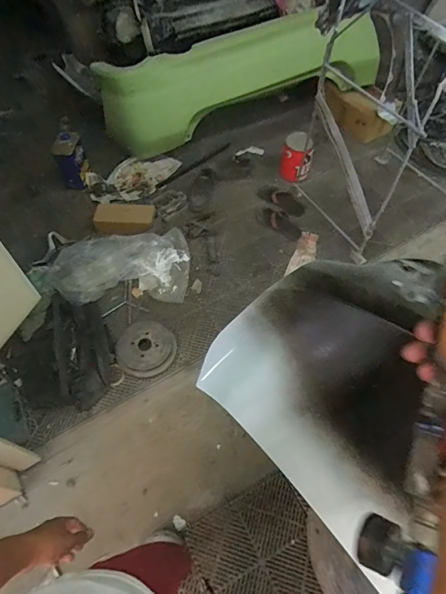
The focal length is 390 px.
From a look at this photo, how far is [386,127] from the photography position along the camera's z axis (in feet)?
7.797

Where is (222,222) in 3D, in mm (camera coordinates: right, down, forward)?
(-4, -375, 1958)

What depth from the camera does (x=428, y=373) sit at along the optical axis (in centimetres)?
34.6

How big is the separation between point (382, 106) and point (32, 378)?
2.175 meters

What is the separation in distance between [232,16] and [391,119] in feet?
3.496

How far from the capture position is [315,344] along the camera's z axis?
0.653m

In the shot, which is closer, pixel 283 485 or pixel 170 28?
pixel 283 485

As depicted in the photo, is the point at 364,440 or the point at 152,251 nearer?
the point at 364,440

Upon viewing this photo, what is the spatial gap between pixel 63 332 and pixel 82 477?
56.3 centimetres

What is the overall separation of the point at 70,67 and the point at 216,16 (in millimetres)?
857

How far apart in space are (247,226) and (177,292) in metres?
0.520

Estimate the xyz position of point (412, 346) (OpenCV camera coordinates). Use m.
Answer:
(0.179, 0.047, 0.369)

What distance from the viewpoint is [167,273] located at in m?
1.803

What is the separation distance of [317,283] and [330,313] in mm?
55

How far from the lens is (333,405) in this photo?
0.629 metres

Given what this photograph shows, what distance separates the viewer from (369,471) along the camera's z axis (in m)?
0.582

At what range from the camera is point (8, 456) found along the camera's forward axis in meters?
1.151

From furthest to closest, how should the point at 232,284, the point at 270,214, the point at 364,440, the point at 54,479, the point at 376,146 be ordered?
the point at 376,146 → the point at 270,214 → the point at 232,284 → the point at 54,479 → the point at 364,440

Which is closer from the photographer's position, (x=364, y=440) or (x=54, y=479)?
(x=364, y=440)

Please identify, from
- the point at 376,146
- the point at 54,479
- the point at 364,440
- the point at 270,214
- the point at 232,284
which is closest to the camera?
the point at 364,440

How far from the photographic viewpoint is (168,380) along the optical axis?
1.556 m

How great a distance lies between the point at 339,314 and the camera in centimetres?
63.8

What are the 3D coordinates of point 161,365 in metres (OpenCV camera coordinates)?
(-0.247, 0.275, 1.568)
